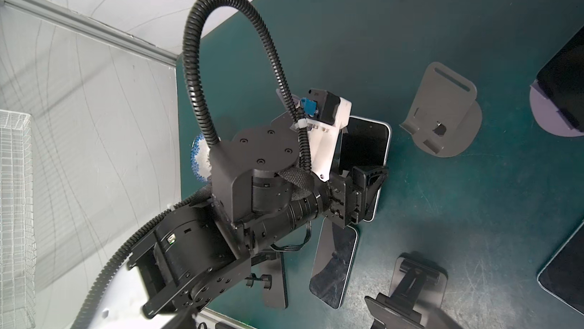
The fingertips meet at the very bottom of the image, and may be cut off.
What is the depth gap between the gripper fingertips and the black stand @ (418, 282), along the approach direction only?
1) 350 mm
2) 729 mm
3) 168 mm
3
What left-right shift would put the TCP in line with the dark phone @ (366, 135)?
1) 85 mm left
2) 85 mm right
2
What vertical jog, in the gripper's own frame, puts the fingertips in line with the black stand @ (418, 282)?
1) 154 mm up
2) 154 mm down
2
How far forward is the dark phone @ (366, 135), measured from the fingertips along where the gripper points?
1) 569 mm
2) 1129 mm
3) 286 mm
3
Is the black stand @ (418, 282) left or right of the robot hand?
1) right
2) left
1
